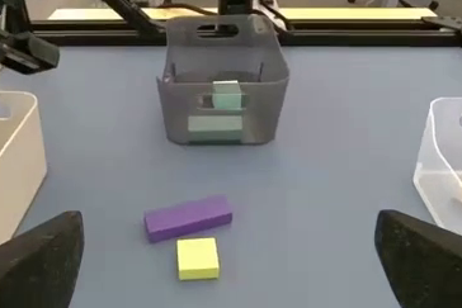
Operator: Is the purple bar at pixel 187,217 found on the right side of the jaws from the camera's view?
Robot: Nope.
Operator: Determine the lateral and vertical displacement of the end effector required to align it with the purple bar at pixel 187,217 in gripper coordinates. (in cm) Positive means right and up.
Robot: -1.3, -11.8
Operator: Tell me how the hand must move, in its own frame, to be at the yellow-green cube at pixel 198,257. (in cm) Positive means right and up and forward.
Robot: -0.4, -13.1, 17.6
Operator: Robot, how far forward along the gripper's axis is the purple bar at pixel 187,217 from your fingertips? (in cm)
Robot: 21.7
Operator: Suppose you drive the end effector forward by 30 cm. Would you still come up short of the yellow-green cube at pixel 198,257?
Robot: Nope.
